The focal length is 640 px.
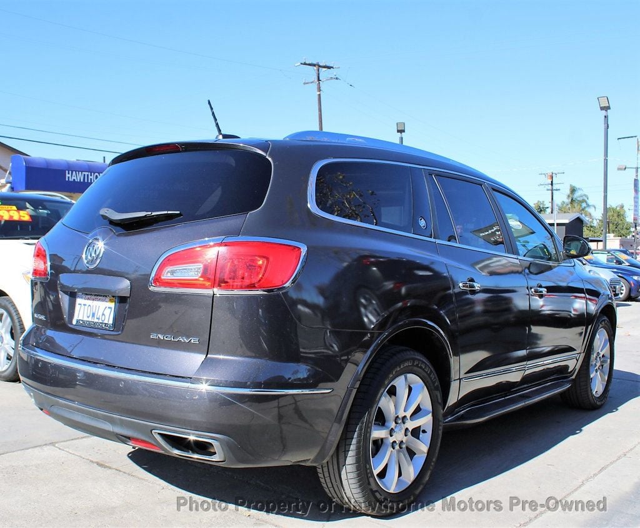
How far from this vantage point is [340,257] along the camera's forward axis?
291cm

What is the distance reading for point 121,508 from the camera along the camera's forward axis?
3.14 m

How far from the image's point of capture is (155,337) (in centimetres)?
277

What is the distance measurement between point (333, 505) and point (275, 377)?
3.46 ft

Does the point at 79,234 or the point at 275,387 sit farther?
the point at 79,234

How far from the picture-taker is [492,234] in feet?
14.1

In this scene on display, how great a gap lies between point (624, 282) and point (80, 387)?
59.3ft

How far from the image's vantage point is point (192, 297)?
271 centimetres

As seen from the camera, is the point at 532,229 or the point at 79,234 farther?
the point at 532,229

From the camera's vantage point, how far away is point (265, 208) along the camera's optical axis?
2.83 m

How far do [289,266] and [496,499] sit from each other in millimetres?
1837

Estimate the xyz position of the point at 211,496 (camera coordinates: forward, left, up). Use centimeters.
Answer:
(336, 57, -122)

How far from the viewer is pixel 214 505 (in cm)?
324

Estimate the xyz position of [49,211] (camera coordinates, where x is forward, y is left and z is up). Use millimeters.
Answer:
(6703, 2835, 551)

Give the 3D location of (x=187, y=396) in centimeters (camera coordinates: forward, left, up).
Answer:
(261, 54, -54)

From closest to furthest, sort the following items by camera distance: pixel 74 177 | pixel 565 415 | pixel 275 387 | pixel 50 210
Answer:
pixel 275 387
pixel 565 415
pixel 50 210
pixel 74 177

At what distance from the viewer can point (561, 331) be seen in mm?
4734

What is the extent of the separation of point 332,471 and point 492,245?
1958mm

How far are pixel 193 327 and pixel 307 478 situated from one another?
146 centimetres

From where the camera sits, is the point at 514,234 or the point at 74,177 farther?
the point at 74,177

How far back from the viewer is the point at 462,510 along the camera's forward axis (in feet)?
10.9

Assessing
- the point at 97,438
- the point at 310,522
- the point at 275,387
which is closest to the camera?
the point at 275,387

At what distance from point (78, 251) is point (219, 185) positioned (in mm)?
825
